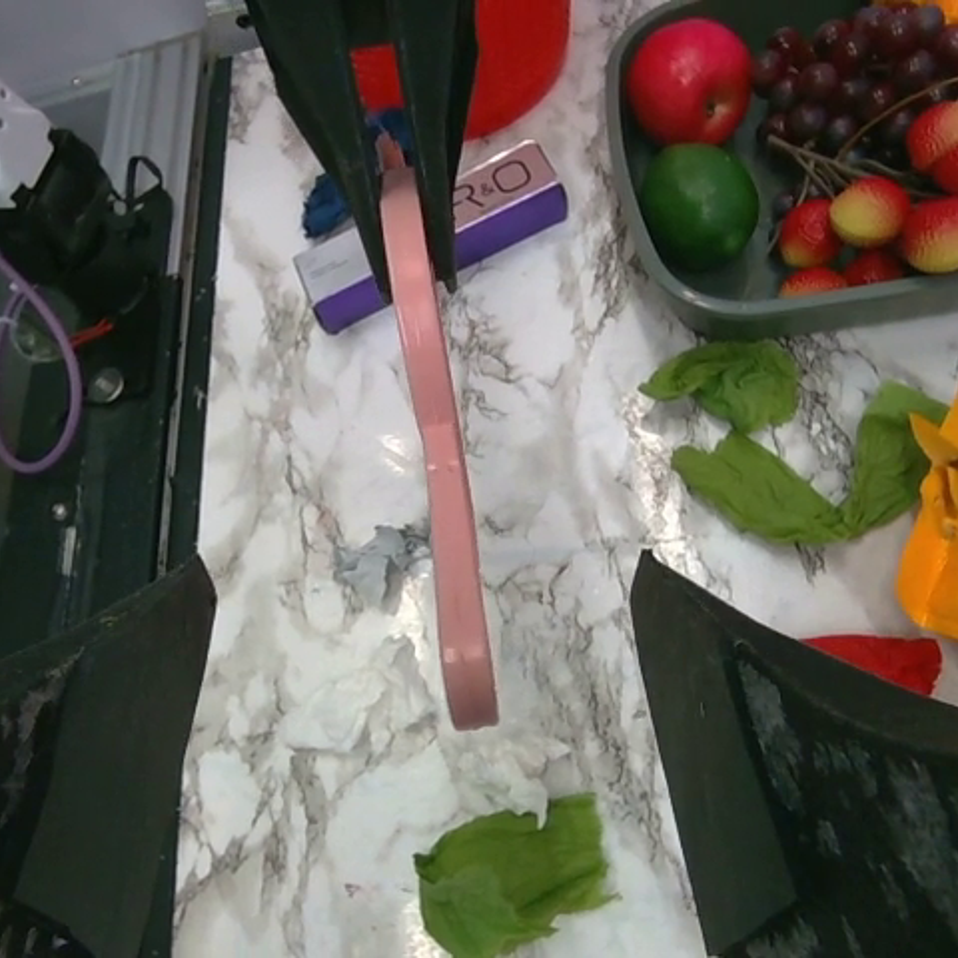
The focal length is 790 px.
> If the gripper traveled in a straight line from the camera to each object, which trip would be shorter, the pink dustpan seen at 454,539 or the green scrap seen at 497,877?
The pink dustpan
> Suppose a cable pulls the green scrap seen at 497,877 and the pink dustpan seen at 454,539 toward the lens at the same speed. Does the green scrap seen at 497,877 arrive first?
No
